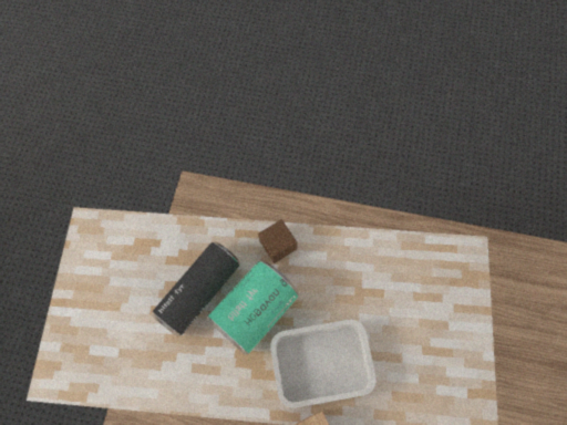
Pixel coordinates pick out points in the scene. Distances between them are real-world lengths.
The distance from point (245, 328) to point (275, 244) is 13.0 centimetres.
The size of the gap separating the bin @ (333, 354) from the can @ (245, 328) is 1.0 centimetres.
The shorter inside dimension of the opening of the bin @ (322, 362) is 8.4 centimetres.
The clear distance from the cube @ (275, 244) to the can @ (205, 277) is 4.2 centimetres.
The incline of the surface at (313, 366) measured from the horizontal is 0°.
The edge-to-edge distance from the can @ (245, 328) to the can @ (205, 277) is 1.6 centimetres.
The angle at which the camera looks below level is 70°.
